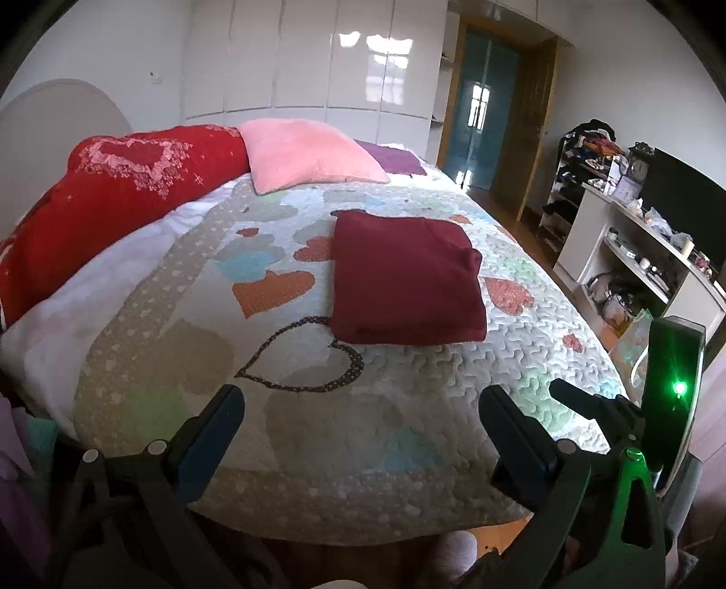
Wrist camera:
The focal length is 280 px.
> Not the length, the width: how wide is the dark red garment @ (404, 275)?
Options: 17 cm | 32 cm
17 cm
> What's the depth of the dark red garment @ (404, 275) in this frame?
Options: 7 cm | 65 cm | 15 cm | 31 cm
31 cm
